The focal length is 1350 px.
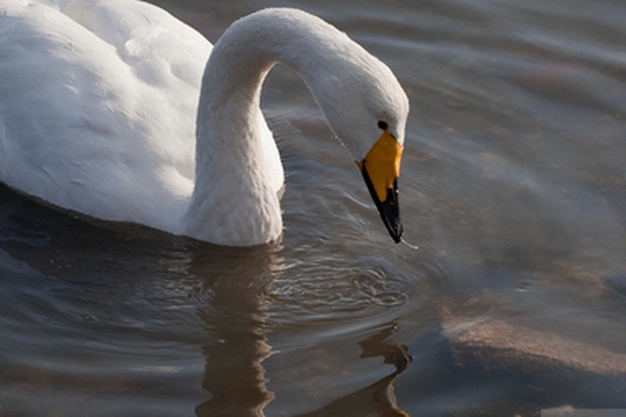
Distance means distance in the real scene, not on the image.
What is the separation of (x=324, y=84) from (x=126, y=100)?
1.52 m

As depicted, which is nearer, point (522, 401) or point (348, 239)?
point (522, 401)

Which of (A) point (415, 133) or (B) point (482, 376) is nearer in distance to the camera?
(B) point (482, 376)

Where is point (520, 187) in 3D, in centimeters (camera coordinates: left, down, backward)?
(-120, -12, -781)

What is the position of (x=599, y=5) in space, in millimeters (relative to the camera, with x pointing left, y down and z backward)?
(-2099, -1488, -9949)

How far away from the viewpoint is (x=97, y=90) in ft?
24.2

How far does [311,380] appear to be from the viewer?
6126 mm

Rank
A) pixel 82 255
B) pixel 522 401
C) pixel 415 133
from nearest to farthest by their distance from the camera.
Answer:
pixel 522 401 → pixel 82 255 → pixel 415 133

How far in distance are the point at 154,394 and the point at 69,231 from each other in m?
1.70

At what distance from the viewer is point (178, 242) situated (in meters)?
7.32

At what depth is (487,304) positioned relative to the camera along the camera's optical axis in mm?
6710

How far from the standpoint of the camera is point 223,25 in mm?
9612

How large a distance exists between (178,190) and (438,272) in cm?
149

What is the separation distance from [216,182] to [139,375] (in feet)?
4.59

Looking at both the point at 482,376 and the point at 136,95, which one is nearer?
the point at 482,376

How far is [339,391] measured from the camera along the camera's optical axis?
6.05 meters

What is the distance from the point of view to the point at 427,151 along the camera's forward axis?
821 centimetres

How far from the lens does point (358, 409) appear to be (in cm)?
593

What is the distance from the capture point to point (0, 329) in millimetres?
6325

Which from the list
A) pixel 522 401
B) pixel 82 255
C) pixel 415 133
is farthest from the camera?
pixel 415 133

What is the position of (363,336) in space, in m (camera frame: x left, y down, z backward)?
(-0.24, 0.61, -6.41)

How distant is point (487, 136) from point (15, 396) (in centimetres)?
369

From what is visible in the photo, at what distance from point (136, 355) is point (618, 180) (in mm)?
3215
